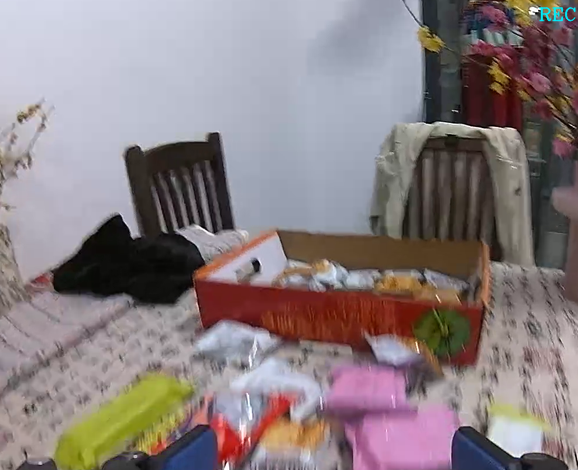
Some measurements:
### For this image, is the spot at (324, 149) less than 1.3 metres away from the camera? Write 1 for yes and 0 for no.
0

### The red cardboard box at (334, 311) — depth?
0.43 metres

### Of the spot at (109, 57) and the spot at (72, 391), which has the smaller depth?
The spot at (72, 391)

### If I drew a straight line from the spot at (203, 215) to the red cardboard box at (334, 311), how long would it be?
0.98 metres

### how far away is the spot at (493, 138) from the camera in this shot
1.26 metres

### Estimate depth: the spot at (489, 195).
1.31 metres

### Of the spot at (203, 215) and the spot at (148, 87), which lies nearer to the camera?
The spot at (148, 87)

